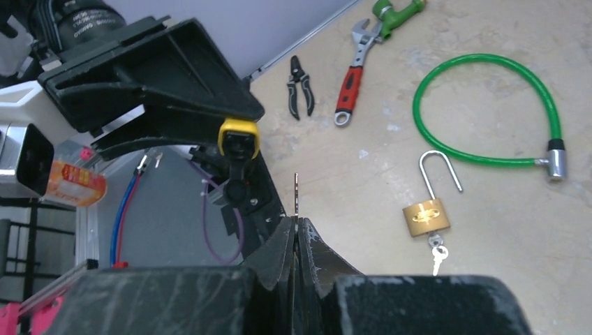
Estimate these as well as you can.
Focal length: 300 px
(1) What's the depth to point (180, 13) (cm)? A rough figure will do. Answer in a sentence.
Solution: Point (180, 13) sits 63 cm from the camera.
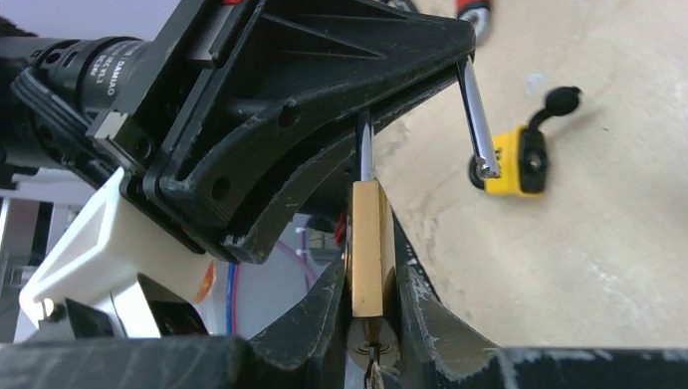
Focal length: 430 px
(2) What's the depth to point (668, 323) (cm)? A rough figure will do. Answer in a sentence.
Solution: Point (668, 323) sits 22 cm from the camera.
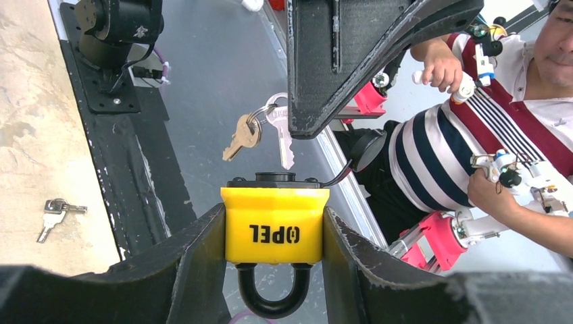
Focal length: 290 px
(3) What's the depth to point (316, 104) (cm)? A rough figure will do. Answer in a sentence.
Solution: Point (316, 104) sits 14 cm from the camera.
